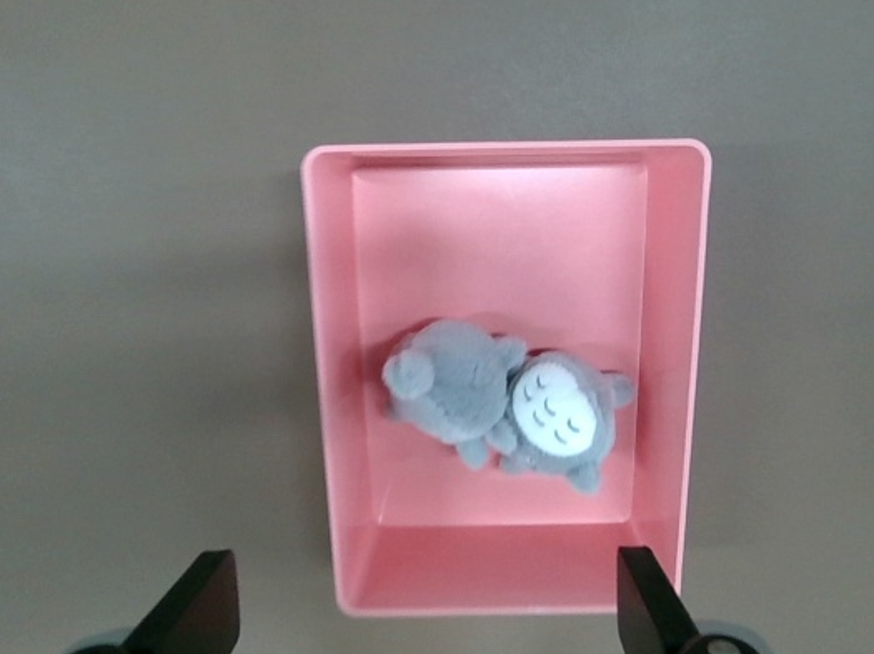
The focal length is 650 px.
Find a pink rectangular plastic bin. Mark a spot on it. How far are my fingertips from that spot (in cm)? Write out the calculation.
Where the fingertips would meet: pixel (427, 559), depth: about 16.4 cm
Pink rectangular plastic bin: pixel (563, 247), depth: about 48.5 cm
Forward = object depth - fingertip depth = 48.5 - 16.4 = 32.1 cm
Right of the fingertips: about 8.1 cm
Down from the fingertips: about -11.9 cm
Total distance = sqrt(forward^2 + right^2 + down^2) = sqrt(32.1^2 + 8.1^2 + (-11.9)^2) = 35.2 cm
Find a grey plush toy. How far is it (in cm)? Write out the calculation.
Pixel: (445, 373)
Opposite edges: (444, 441), (459, 322)
Size in pixels = sqrt((459 - 444)^2 + (441 - 322)^2) = 120 px
True size: about 8.6 cm
Depth = focal length * true size / size in pixels = 650 * 8.6 / 120 = 46.6 cm
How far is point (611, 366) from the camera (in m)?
0.51
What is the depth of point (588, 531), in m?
0.54
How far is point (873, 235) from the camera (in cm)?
48.0
